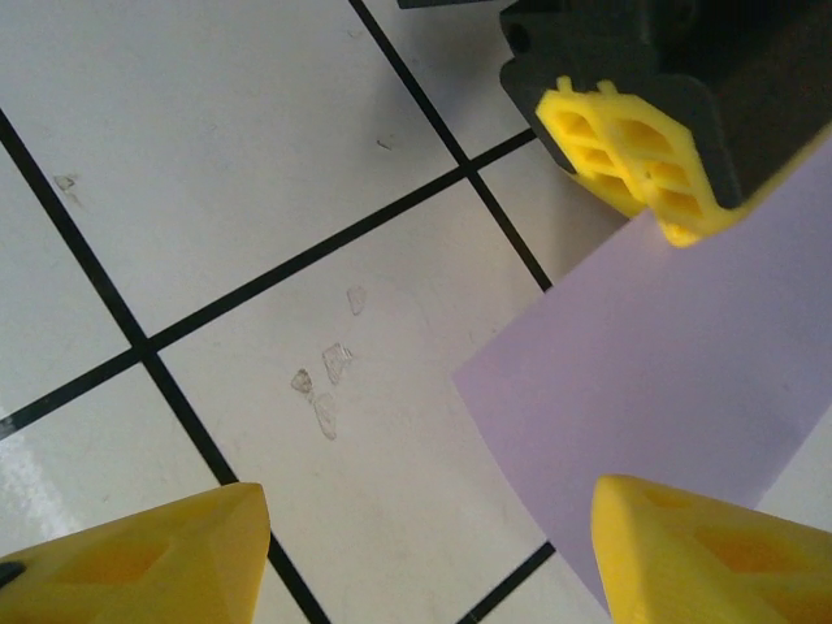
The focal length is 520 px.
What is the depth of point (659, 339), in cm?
15.8
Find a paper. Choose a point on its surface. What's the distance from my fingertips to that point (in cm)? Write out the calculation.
Where the fingertips would meet: pixel (426, 507), depth ~ 9.3 cm
Paper: pixel (674, 367), depth ~ 15.8 cm
Ahead = object depth - fingertip depth = 15.8 - 9.3 = 6.5 cm
Right of the fingertips ~ 7.8 cm
Down from the fingertips ~ -1.9 cm
Total distance = sqrt(ahead**2 + right**2 + down**2) = sqrt(6.5**2 + 7.8**2 + (-1.9)**2) = 10.3 cm
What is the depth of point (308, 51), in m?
0.147
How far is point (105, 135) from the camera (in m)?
0.128
